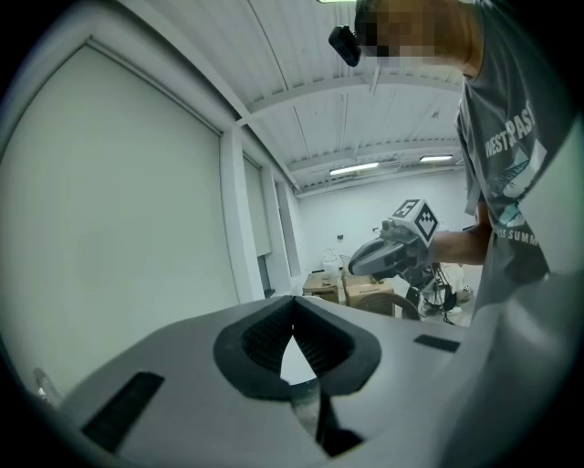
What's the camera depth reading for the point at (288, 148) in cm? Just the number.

215

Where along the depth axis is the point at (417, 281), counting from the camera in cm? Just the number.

21

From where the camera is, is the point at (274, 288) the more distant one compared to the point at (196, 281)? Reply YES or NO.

YES

